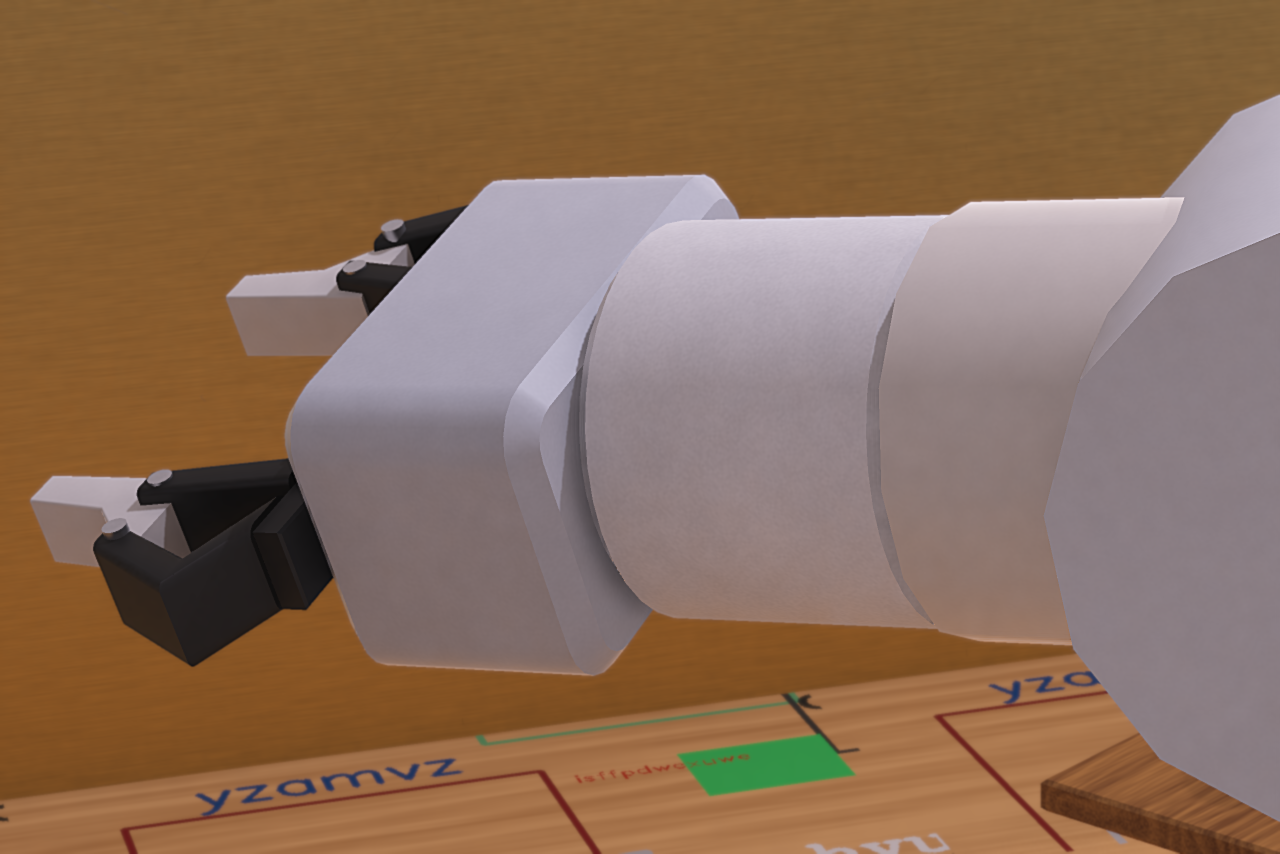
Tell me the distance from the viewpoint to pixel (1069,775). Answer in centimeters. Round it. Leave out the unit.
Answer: 86
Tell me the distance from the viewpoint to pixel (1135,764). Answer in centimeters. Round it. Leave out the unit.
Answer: 86
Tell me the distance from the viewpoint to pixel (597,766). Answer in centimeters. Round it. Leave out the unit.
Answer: 113
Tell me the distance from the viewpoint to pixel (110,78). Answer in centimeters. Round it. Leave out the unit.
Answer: 106
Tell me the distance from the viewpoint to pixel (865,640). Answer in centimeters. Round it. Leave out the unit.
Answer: 118
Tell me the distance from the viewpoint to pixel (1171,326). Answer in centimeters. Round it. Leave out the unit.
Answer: 52
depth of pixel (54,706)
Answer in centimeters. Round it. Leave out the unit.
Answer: 111
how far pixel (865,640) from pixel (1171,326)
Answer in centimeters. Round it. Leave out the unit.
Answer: 66
